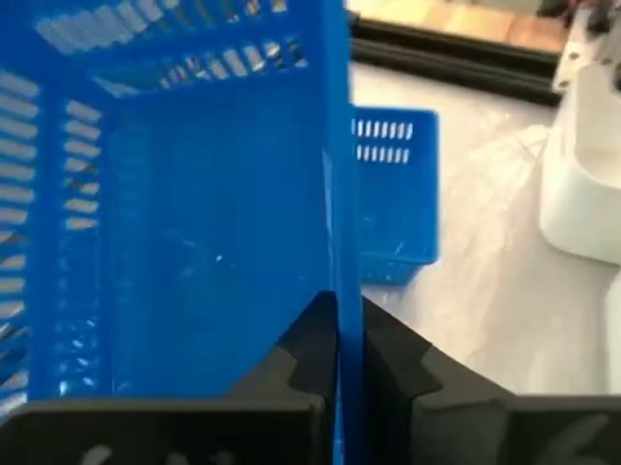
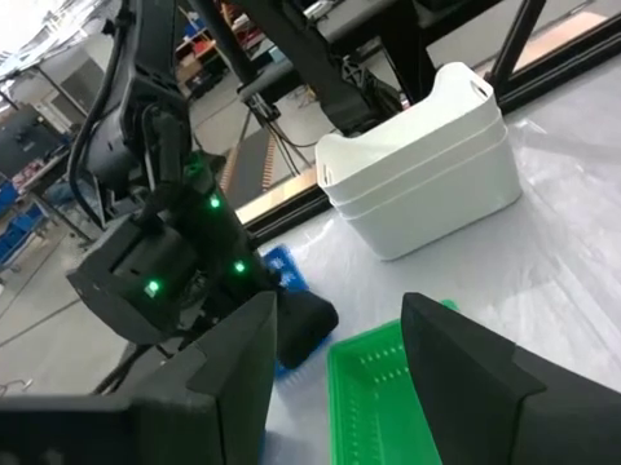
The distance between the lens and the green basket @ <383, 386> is 37.6 cm.
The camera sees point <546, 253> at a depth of 39.8 cm.
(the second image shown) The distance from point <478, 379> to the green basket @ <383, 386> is 33.1 cm.
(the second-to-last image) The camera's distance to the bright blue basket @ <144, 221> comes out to 16.7 cm.
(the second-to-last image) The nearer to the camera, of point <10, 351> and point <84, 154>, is point <10, 351>.
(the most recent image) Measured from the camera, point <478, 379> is 6.9 cm away.
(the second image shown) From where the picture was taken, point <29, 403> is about 3.4 cm away.
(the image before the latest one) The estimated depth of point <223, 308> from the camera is 15.6 cm.
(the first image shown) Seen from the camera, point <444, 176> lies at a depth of 38.4 cm.
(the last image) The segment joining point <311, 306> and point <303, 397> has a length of 14.3 cm.
